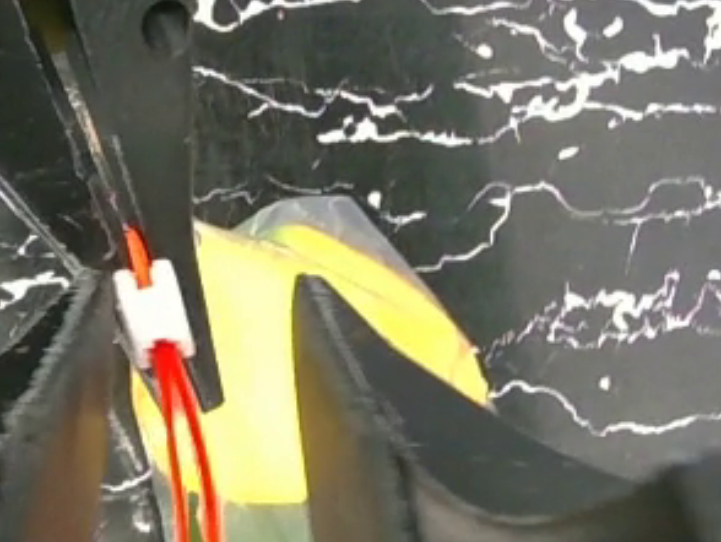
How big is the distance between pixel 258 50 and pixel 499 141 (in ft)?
0.378

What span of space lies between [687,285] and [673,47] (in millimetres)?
114

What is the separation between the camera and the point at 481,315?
42.7 centimetres

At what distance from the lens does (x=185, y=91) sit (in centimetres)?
14.6

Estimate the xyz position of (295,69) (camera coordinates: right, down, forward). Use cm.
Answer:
(-2.9, -8.8, 41.8)

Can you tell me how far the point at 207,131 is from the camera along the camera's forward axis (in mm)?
402

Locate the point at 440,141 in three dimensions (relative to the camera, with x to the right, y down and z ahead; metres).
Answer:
(0.034, -0.058, 0.433)

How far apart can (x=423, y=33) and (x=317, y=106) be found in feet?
0.207

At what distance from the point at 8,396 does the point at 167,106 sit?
0.218 ft

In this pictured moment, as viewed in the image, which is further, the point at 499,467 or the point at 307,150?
the point at 307,150

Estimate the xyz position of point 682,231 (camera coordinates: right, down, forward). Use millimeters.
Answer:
(144, -19, 462)

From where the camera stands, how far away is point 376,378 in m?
0.101

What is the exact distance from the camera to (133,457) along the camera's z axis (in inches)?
14.73

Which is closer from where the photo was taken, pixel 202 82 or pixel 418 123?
pixel 202 82

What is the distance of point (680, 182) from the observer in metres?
0.465

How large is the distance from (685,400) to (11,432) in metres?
0.404

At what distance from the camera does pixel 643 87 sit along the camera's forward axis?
0.468 metres

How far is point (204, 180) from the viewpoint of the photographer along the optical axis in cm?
39.9

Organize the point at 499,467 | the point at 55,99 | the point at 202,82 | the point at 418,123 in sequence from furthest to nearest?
the point at 418,123, the point at 202,82, the point at 55,99, the point at 499,467

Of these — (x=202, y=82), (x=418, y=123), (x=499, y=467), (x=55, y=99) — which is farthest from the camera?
(x=418, y=123)

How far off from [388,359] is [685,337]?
0.372 m

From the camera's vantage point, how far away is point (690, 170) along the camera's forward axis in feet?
1.535
